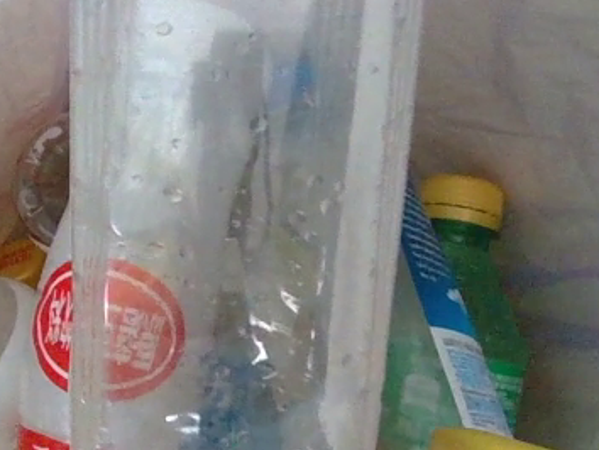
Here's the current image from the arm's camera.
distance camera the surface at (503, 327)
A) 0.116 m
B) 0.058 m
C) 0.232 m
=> C
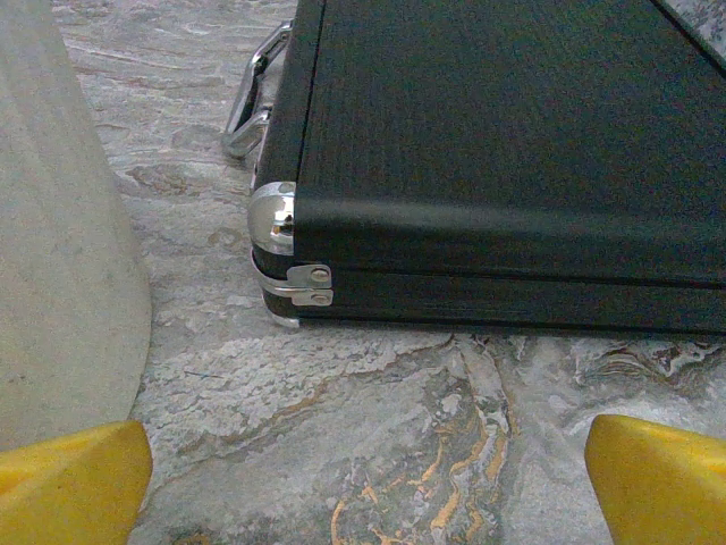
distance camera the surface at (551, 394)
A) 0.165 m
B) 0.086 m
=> A
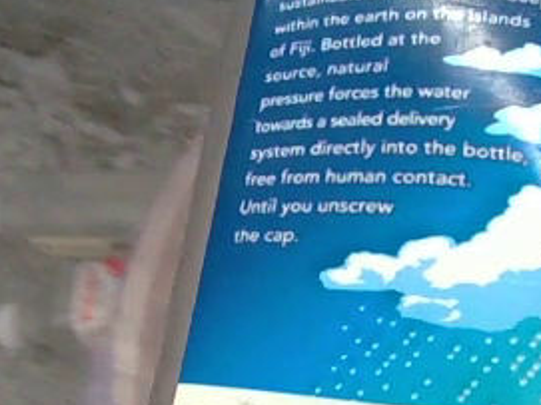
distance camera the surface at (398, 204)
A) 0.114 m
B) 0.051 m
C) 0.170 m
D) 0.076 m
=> D
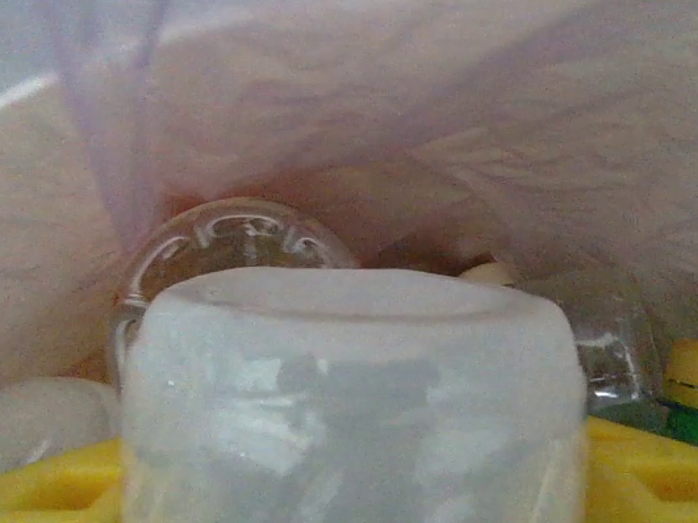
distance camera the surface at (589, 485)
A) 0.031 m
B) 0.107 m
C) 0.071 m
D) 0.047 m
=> C
